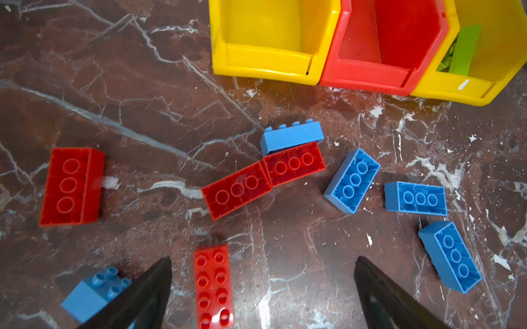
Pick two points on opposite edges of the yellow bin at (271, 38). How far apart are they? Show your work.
Actual size ≈ 12.0 cm
Edges: (211, 42), (330, 42)
Size in the image = 330 − 211 = 119 px
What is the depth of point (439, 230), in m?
0.209
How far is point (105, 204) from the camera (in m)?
0.184
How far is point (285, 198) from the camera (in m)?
0.213
